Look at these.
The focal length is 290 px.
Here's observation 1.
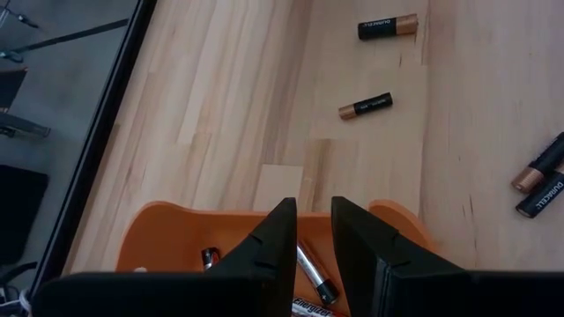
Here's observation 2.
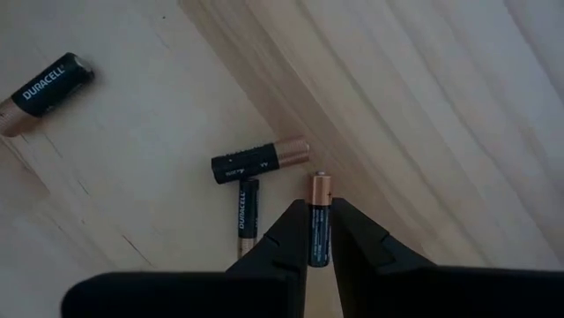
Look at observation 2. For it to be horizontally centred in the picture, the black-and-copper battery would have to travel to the right.
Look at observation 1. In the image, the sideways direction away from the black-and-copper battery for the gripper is left.
